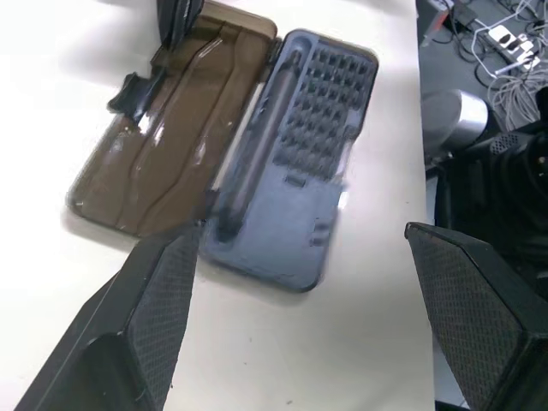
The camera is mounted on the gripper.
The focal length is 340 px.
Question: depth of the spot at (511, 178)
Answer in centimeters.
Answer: I'd say 33.5 cm.

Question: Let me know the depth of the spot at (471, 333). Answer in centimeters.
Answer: About 7.0 cm from the camera.

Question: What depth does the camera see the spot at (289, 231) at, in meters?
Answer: I'd estimate 0.221 m.

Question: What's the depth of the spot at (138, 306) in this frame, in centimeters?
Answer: It's 6.1 cm away.

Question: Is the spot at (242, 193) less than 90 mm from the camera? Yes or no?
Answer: No.

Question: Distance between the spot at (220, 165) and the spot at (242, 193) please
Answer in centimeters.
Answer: Estimated: 2.7 cm.

